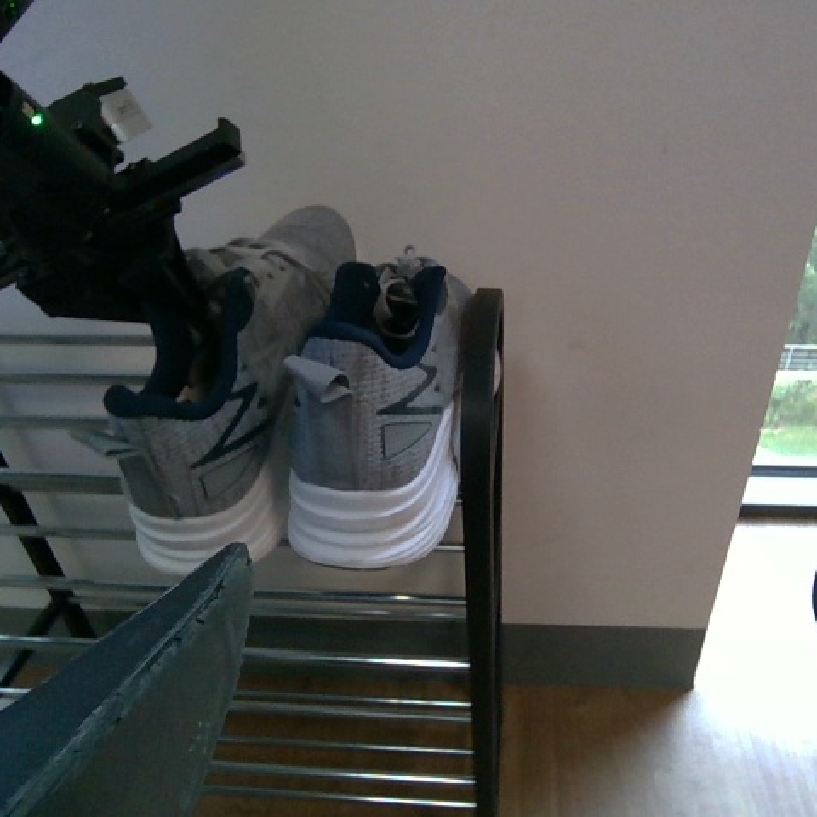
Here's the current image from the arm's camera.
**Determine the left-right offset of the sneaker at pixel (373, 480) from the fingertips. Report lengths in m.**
0.053 m to the left

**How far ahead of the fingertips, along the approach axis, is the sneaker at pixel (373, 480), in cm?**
16.0 cm

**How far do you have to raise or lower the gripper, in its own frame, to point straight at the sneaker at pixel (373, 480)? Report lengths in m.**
0.098 m down

